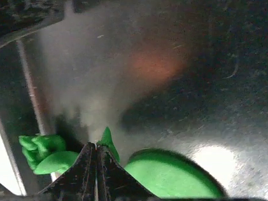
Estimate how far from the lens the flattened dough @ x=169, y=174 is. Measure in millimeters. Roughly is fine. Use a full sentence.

From the viewpoint of this photo, the flattened dough @ x=169, y=174 is 138 millimetres away.

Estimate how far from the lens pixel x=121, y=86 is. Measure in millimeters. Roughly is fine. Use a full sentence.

From the viewpoint of this photo, pixel x=121, y=86 is 135 millimetres away.

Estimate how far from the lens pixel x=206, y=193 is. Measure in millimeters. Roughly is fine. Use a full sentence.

From the viewpoint of this photo, pixel x=206, y=193 is 135 millimetres away.

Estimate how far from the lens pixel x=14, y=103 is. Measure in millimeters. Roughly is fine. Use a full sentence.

From the viewpoint of this photo, pixel x=14, y=103 is 172 millimetres away.

